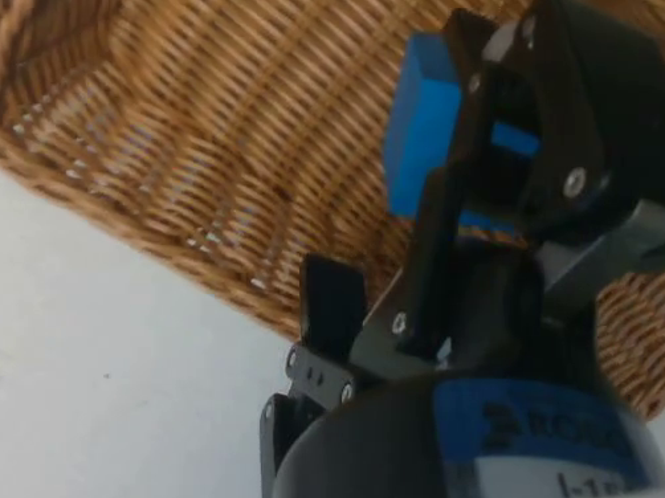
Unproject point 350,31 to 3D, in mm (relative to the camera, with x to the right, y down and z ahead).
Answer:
(6, -80, 300)

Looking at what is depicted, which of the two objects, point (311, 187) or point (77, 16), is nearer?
point (77, 16)

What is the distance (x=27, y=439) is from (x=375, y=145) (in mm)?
273

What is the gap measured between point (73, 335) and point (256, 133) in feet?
0.523

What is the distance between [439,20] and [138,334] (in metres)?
0.216

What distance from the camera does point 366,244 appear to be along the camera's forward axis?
0.352 meters

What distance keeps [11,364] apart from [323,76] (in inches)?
9.27

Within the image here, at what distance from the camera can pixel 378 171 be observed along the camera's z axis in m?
0.333

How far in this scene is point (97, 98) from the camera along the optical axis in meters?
0.306

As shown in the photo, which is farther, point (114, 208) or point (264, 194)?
point (264, 194)

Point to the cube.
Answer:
[417, 134]

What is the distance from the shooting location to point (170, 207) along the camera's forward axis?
1.010ft

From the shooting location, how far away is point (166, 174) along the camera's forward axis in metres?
0.312

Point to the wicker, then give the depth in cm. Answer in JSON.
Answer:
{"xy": [180, 134], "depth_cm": 32.2}

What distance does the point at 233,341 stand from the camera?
0.408 metres

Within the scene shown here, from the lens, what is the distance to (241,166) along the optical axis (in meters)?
0.330

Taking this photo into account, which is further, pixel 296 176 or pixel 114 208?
pixel 296 176

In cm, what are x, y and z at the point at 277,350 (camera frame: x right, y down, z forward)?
(-2.8, 5.2, 41.1)

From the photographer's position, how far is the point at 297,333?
32.2 cm
